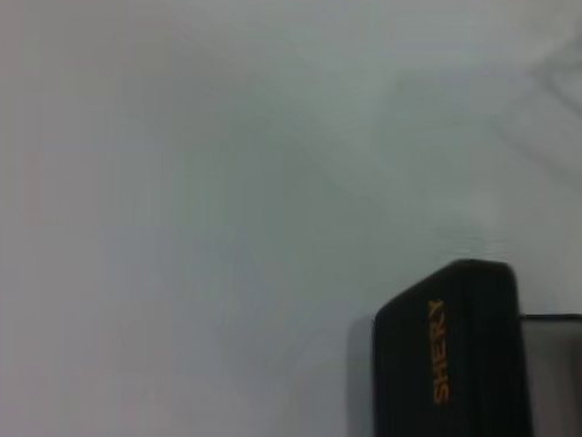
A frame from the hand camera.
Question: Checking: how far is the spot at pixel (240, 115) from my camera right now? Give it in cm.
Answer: 45.7

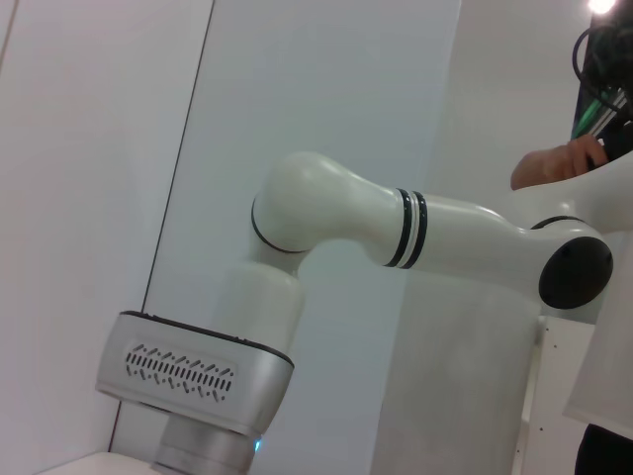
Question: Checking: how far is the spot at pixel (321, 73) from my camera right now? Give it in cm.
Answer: 96.9

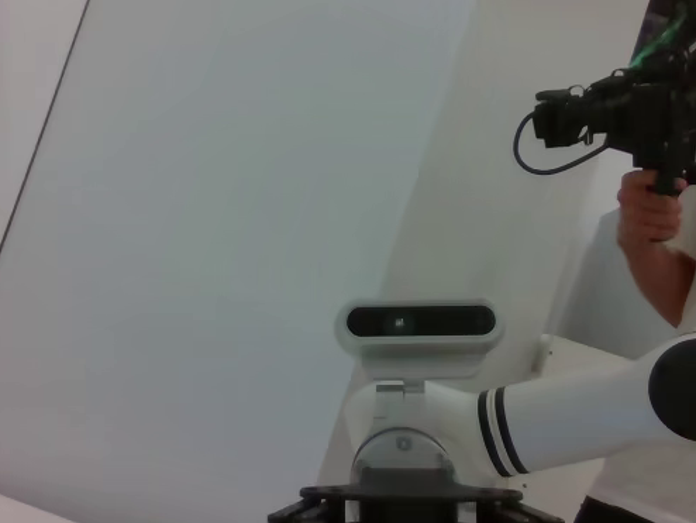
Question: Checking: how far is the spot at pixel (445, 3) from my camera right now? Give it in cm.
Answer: 94.9

